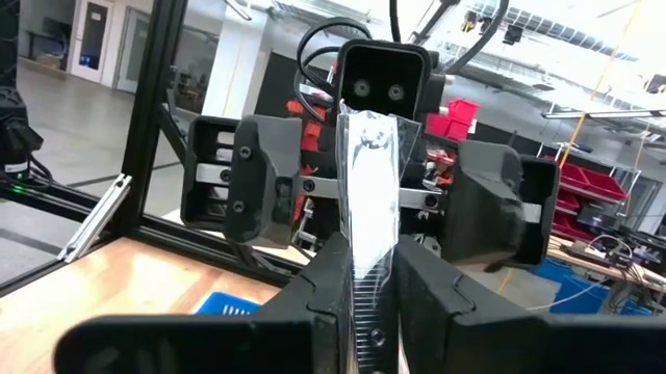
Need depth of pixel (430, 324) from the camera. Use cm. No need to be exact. 7 cm
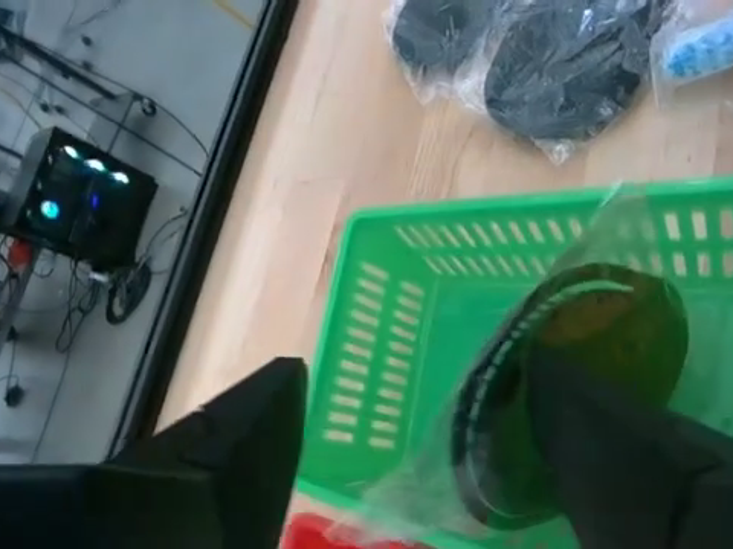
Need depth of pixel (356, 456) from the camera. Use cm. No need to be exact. 20 cm
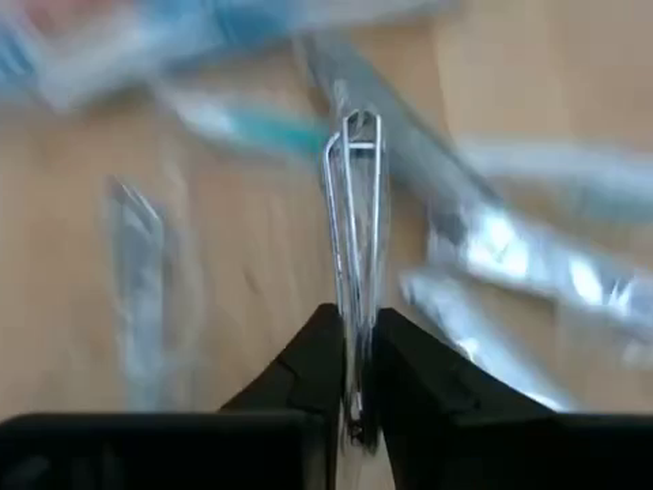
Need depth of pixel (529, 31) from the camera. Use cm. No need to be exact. 17 cm
